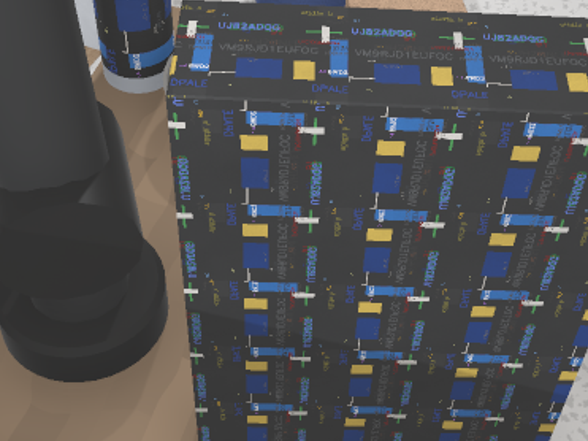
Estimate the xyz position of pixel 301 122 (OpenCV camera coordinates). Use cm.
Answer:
(0.3, -3.6, 38.4)

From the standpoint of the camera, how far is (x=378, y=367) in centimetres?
50.9

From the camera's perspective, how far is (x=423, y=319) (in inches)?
18.78

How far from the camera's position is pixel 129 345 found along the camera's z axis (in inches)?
24.30

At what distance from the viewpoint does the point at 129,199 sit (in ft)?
1.807

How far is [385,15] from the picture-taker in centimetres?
40.9

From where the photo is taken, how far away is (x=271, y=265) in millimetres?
450

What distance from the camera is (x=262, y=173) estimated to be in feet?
1.330

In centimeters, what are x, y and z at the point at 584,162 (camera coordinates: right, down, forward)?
(11.2, -2.2, 39.5)

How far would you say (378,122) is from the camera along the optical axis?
38.2cm

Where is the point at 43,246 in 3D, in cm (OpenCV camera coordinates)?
(-12.8, 1.3, 53.9)

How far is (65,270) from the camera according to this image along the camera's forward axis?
55.8cm
